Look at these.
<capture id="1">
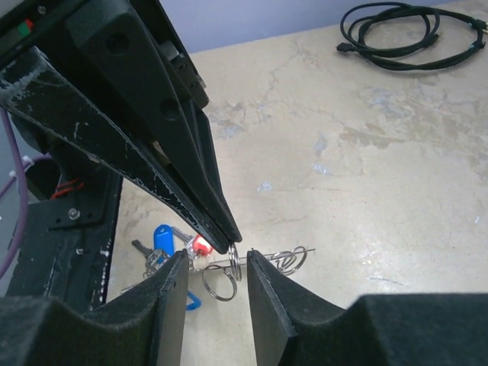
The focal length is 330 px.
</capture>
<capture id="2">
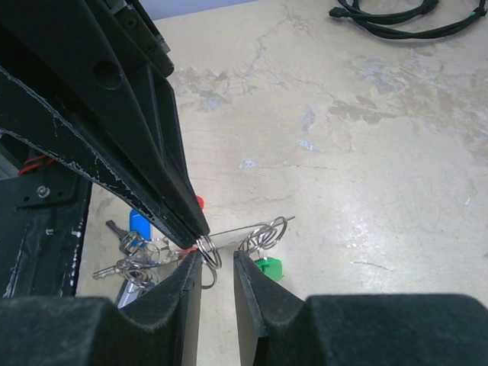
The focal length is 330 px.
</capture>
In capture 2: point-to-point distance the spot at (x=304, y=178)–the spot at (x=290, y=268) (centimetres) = 9.9
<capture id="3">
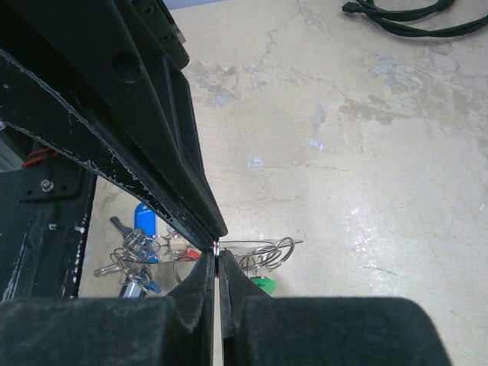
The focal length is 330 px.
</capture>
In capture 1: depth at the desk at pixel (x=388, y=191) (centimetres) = 36.8
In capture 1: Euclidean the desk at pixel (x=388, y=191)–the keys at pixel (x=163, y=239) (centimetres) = 25.0
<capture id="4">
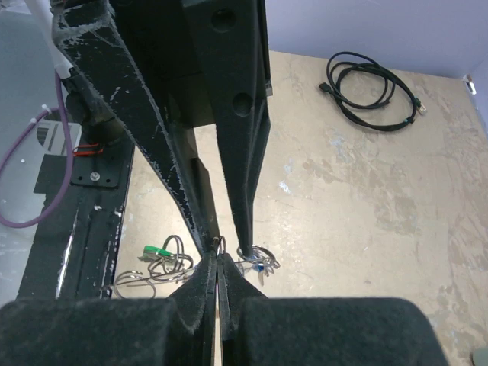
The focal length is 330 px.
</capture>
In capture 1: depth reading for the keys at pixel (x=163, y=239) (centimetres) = 35.6
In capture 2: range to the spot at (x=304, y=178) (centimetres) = 35.0
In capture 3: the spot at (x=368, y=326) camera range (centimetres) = 3.3
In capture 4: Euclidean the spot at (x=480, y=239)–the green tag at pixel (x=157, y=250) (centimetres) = 54.8
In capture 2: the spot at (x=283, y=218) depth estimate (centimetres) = 32.5
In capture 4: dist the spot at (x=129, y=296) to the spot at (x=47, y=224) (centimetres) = 15.1
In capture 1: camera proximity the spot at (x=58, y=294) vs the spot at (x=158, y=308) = spot at (x=158, y=308)
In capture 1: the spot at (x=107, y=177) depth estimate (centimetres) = 41.7
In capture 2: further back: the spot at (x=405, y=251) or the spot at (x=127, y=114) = spot at (x=405, y=251)
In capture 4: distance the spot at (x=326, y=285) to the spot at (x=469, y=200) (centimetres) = 34.5
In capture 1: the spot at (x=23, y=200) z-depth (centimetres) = 31.3
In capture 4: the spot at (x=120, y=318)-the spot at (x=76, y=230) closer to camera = spot at (x=120, y=318)
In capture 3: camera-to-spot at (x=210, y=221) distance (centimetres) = 13.3
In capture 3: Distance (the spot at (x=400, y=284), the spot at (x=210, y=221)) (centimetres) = 21.6
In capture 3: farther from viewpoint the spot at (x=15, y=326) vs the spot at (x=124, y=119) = spot at (x=124, y=119)
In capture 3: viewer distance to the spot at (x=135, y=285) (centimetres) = 29.1
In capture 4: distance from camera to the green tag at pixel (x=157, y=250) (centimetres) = 45.1
